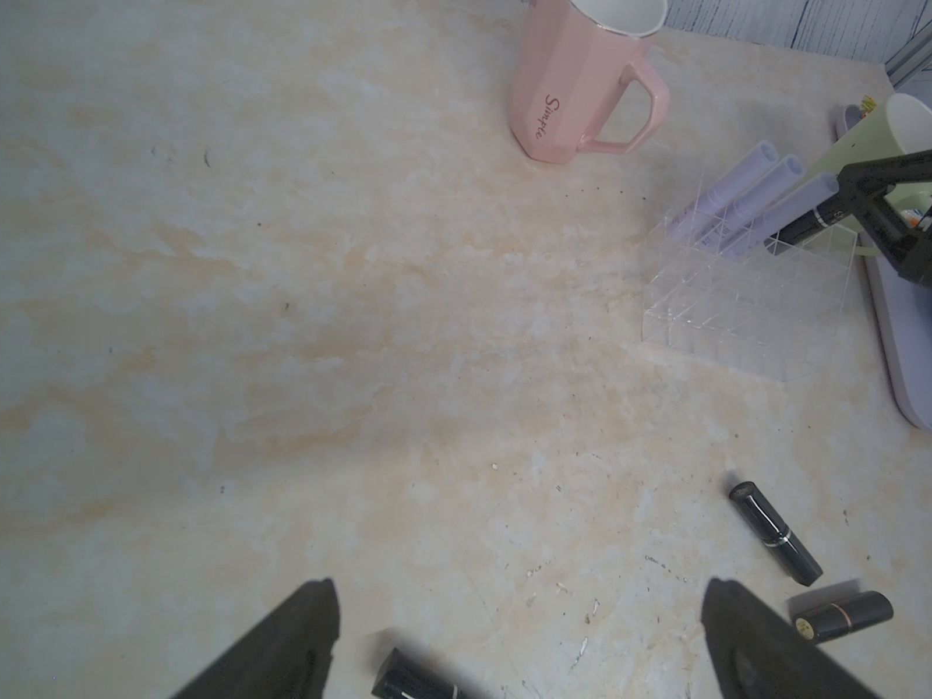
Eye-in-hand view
**What distance along the pointing axis separates the jaws from the pink mug at column 586, row 45, in centimeters? Digits only.**
22.8

**hmm, the pink mug at column 586, row 45... left of my hand or right?**
right

